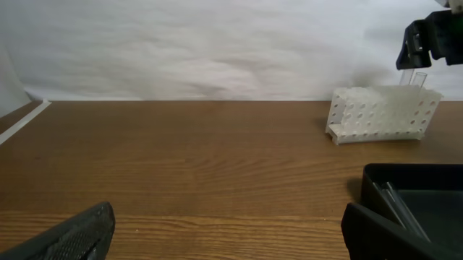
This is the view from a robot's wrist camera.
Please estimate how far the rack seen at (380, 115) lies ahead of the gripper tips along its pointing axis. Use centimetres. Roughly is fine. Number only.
34
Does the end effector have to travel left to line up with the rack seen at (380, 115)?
no
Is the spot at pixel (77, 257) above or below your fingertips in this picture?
below
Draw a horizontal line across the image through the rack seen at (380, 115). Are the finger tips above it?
no
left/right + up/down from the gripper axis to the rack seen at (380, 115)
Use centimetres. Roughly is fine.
right by 26; down by 9
